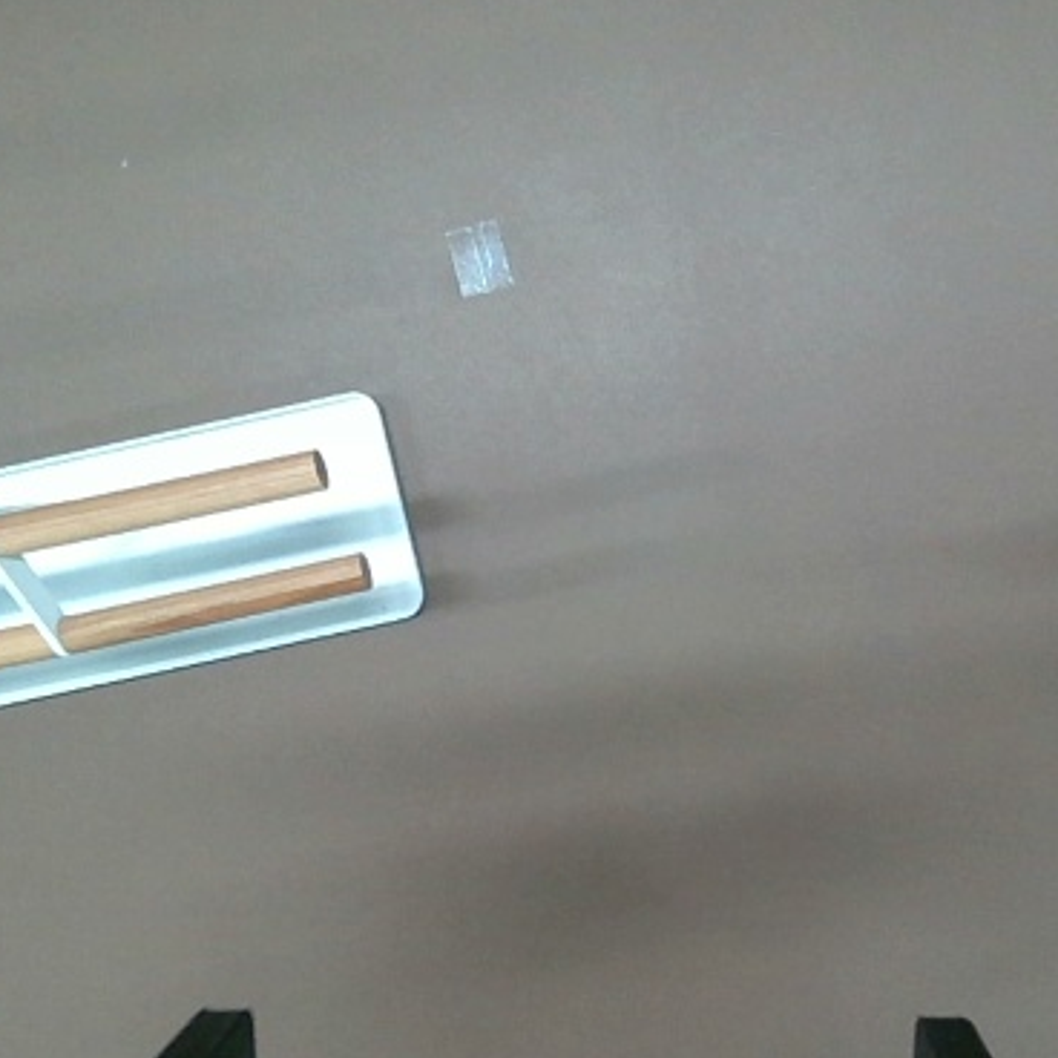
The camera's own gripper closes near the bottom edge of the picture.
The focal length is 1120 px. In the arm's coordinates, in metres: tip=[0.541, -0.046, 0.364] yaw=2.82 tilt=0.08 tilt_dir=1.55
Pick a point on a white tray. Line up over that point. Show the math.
White tray: at (357, 516)
Spot straight below the gripper: (618, 618)
Offset right in the picture ≈ -0.120 m
Offset up in the picture ≈ 0.052 m
Picture right, in the arm's axes = (cos(yaw), sin(yaw)) = (cos(2.82), sin(2.82)) = (-0.949, 0.316)
Picture up, in the arm's axes = (-sin(yaw), cos(yaw)) = (-0.316, -0.949)
Move = offset right × picture right + offset up × picture up = -0.120 × (-0.949, 0.316) + 0.052 × (-0.316, -0.949) = (0.097, -0.087) m
New position = tip + move = (0.541, -0.046) + (0.097, -0.087) = (0.638, -0.133) m
Length of the move = √(0.097² + (-0.087)²) = 0.130 m
Lined up to begin with (within 0.02 m)? 0.130 ≥ 0.02, so no
